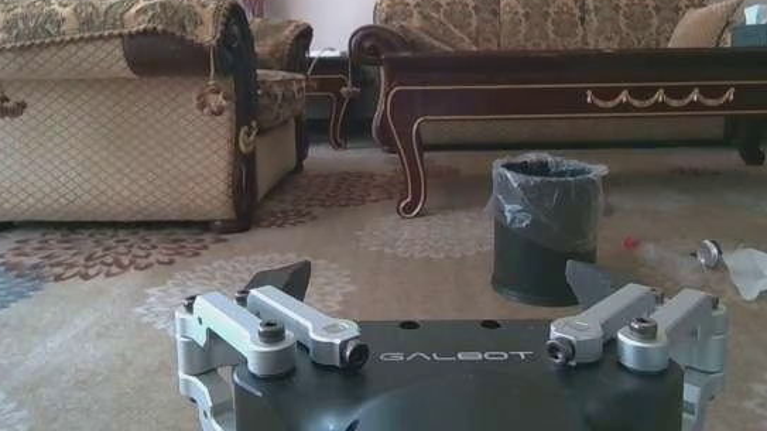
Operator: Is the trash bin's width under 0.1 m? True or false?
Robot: False.
